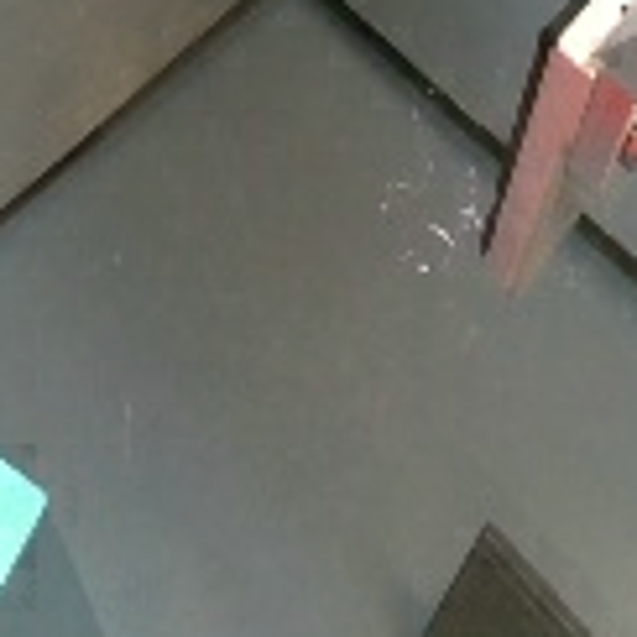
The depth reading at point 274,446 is 31 centimetres.
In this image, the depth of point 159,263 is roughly 33 centimetres.
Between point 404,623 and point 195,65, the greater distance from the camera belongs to point 195,65.
